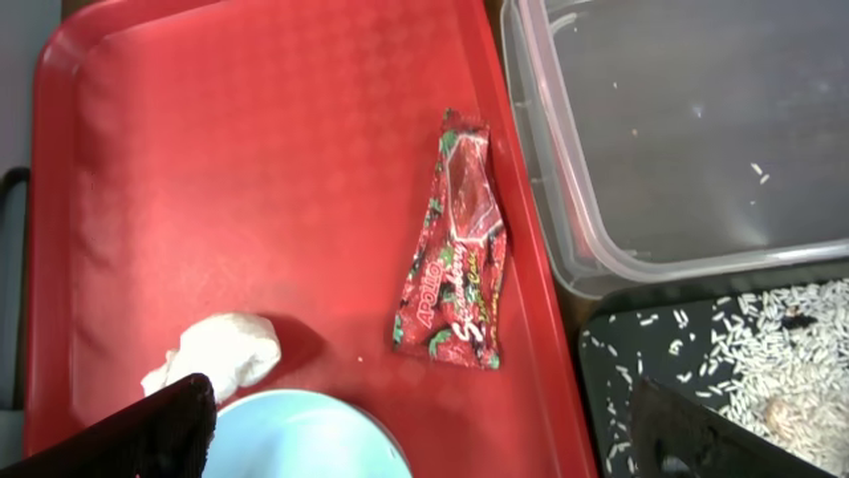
**Question:** Scanning this image right to left, as in Arabic, would you reach the tub at column 690, row 133 before or after the centre?
**Answer:** before

**Question:** For the snack wrapper to have a smaller x coordinate than the tissue, which way must the x-axis increase across the image: right or left?
**Answer:** left

**Question:** Cutting away the image from the bottom up, is the snack wrapper gone before the tissue?
**Answer:** no

